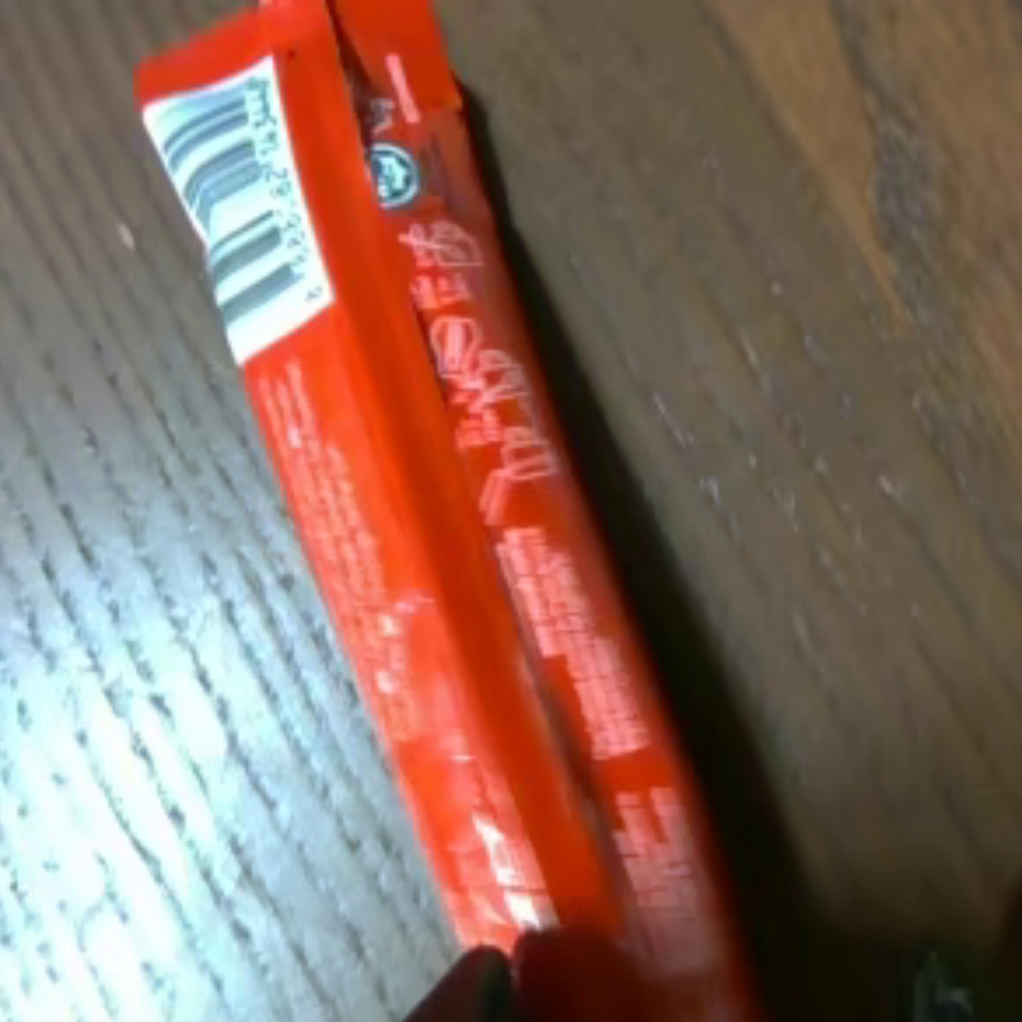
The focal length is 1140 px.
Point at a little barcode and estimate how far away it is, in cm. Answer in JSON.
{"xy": [215, 124], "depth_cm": 11.4}
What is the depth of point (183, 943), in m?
0.12
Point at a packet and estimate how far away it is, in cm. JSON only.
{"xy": [299, 103], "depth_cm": 11.3}
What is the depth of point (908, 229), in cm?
11.8
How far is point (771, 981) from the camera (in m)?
0.12
